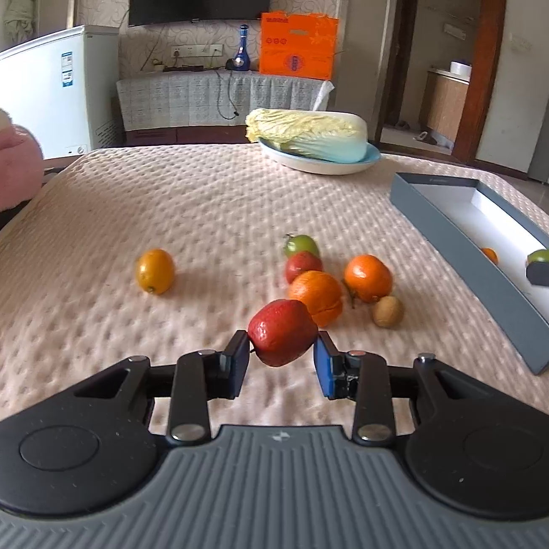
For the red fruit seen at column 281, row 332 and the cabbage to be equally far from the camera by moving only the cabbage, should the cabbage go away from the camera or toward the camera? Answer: Toward the camera
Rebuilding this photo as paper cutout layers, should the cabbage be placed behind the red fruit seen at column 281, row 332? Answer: Yes
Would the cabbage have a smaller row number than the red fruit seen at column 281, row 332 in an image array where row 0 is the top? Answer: Yes
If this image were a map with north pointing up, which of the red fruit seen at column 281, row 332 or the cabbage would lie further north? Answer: The cabbage
